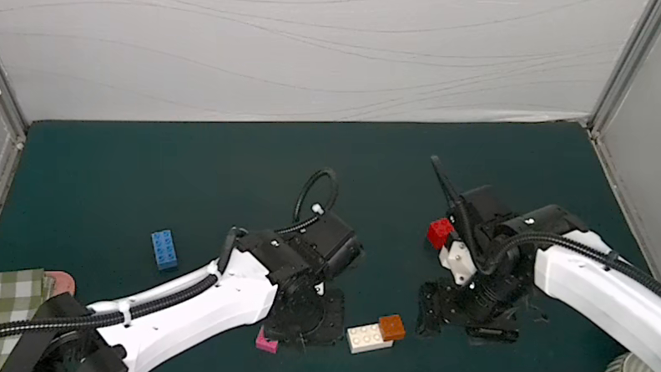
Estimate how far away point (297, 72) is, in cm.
119.3
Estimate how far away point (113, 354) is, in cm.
46.1
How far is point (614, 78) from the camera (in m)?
1.181
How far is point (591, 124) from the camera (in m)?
1.271
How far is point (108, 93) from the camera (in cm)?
120.2
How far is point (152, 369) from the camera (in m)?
0.520
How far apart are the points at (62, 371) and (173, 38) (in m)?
0.741
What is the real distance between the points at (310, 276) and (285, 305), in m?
0.040
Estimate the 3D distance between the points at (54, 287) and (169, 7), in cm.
51.5
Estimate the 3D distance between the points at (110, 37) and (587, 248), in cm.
86.9
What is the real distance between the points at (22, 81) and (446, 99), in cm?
83.8
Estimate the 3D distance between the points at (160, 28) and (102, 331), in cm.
73.1
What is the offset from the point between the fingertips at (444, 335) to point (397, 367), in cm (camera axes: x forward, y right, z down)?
7.1, -5.2, 6.6
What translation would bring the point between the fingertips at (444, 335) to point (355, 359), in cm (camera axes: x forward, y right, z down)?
7.3, -11.6, 5.5
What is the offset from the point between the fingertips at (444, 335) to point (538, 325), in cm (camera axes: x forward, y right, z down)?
-16.0, 6.5, -5.2
